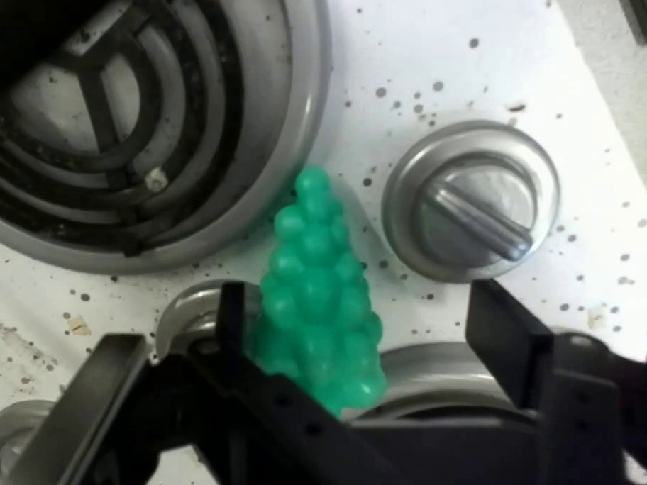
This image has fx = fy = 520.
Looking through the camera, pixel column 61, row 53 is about 14.2 centimeters away.
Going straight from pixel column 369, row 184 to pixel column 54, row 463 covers 11.6 centimeters.
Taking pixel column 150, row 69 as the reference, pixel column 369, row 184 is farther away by 2.2 centimeters.
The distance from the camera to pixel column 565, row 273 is 18.1 centimeters.
